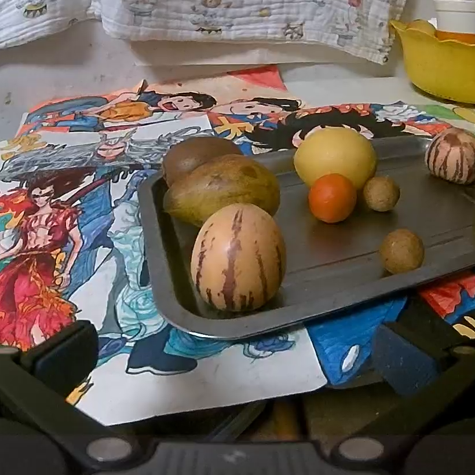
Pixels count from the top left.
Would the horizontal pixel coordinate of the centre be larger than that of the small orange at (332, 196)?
No.
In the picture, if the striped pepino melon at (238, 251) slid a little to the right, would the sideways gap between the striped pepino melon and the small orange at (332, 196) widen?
No.
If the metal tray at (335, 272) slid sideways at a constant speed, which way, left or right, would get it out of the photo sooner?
Right.
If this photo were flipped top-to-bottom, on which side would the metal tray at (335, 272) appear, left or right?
Right.
